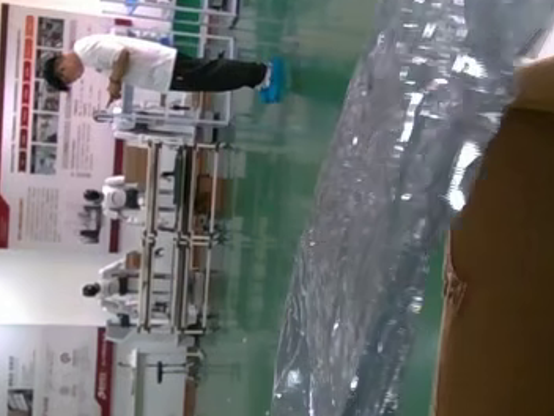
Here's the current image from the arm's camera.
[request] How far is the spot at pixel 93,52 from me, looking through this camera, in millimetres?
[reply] About 3871 mm.
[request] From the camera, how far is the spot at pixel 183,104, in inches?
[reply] Looks like 230.2 in.
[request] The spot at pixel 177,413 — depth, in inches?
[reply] Maybe 246.6 in.
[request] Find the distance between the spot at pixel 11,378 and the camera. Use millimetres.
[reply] Around 6125 mm.
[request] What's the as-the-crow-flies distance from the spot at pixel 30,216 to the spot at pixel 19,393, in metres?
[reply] Roughly 1.760 m.
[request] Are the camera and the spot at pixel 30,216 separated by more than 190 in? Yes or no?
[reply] Yes
